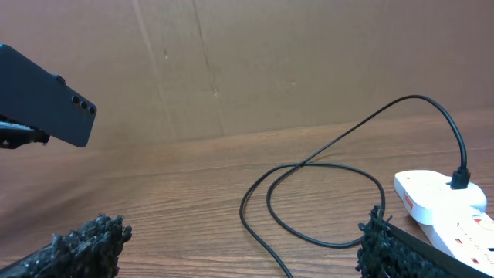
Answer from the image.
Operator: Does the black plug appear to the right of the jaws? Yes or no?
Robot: yes
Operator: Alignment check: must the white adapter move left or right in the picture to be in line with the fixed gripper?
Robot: left
